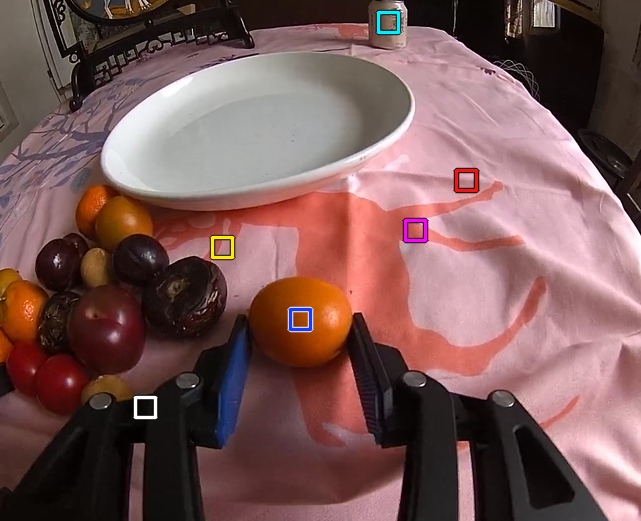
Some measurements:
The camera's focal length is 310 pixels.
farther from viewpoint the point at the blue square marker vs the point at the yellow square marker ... point at the yellow square marker
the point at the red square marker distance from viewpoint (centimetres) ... 18.3
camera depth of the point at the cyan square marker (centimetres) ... 36.2
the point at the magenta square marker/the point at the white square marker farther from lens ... point at the magenta square marker
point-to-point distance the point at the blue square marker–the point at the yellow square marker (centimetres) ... 7.9
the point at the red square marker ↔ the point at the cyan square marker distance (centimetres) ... 36.5
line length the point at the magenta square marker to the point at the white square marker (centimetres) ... 14.8
